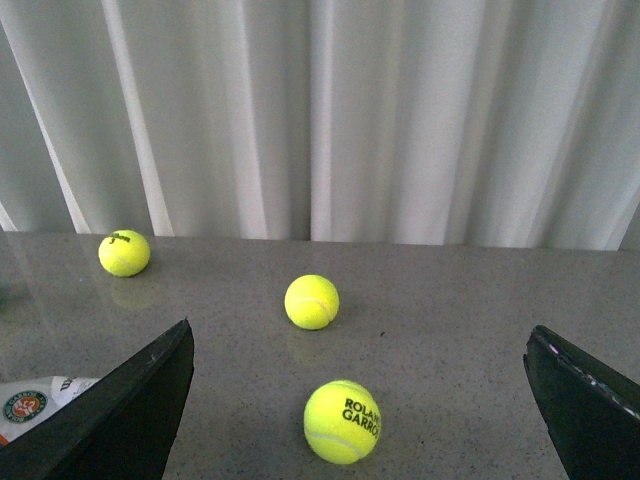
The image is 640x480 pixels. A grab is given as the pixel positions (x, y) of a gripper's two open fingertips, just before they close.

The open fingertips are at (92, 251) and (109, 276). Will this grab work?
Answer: No

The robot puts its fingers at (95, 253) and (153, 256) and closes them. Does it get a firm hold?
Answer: Yes

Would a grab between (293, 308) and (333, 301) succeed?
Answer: No

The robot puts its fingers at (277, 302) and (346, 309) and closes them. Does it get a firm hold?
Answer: Yes

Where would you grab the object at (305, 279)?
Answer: [[283, 313], [342, 297]]

